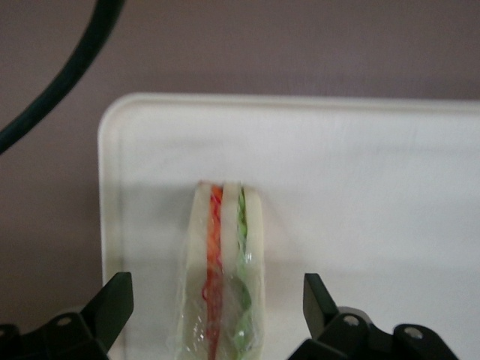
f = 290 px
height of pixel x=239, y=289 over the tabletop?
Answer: around 4.5 cm
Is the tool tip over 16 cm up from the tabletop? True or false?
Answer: false
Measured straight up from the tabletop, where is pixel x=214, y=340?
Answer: around 5.2 cm
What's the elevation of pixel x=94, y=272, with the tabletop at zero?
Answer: around 0.0 cm
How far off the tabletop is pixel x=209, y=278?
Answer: around 4.6 cm
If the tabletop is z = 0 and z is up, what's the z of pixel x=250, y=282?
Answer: around 4.0 cm
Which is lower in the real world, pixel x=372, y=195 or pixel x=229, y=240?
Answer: pixel x=372, y=195
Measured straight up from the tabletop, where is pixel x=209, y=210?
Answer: around 2.4 cm
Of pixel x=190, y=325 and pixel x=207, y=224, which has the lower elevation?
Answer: pixel x=207, y=224
